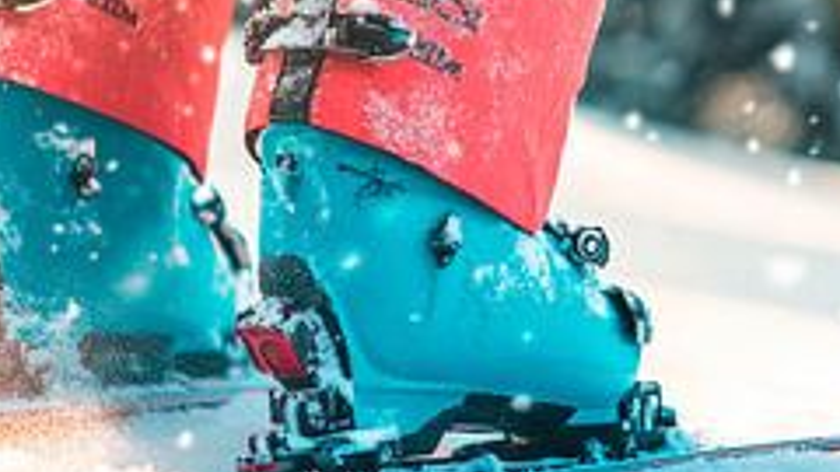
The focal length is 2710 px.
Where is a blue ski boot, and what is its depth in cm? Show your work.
Location: (421, 319)
Edges: (260, 270), (652, 393)
Size in the image = sqrt((652 - 260)**2 + (393 - 270)**2) = 411 px
Actual size ~ 29.6 cm
Depth = focal length * actual size / size in the image = 2710 * 29.6 / 411 = 195.2 cm
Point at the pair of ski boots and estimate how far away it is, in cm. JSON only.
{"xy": [323, 316], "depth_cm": 194.0}
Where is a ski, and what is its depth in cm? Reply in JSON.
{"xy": [691, 452], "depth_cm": 209.7}
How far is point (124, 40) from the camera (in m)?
2.23
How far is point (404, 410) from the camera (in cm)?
197.0
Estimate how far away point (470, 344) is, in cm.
198.4
